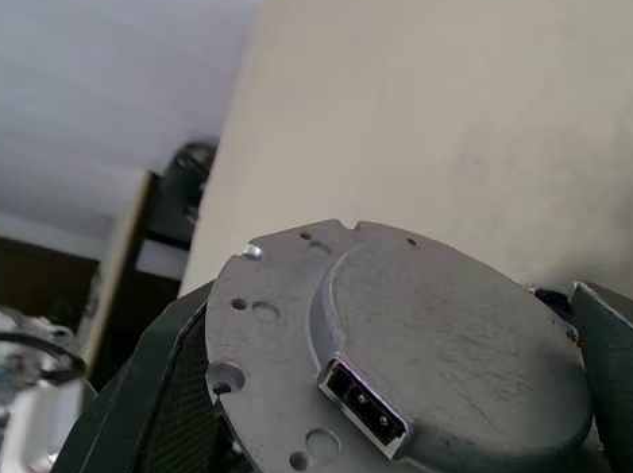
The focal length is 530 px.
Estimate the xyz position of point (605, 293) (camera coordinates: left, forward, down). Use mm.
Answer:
(-52, 94, 10)

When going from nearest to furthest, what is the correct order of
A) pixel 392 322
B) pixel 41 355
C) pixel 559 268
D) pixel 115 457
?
1. pixel 115 457
2. pixel 392 322
3. pixel 559 268
4. pixel 41 355

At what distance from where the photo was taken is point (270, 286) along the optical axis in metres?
0.095

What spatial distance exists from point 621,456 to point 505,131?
152mm

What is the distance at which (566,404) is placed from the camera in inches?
3.44

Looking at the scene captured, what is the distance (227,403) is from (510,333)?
2.17 inches

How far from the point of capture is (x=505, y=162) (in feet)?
0.672

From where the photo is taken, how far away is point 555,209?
17.5 centimetres

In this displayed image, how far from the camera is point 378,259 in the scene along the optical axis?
104 mm

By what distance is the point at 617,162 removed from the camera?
158mm

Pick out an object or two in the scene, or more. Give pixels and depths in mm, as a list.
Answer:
- lid (431, 352): 87 mm

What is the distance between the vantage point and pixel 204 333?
0.087 metres

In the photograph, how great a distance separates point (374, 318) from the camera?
8.9 cm

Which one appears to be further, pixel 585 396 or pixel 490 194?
pixel 490 194

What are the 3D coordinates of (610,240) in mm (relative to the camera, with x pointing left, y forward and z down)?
(-87, 153, 1)

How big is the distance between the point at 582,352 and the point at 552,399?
0.67 inches

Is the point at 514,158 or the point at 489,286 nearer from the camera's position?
the point at 489,286

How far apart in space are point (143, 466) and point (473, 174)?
0.612 ft
